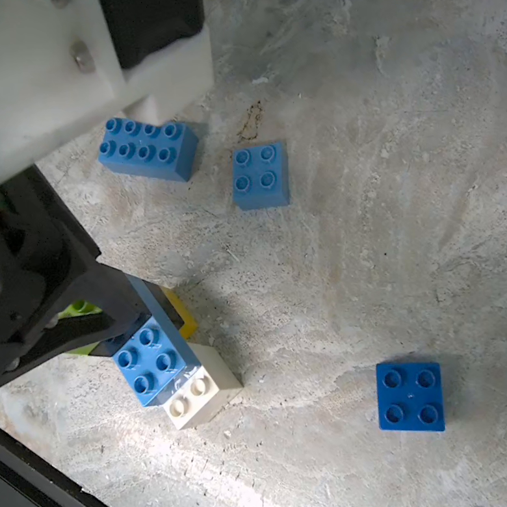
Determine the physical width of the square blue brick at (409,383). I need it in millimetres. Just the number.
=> 32
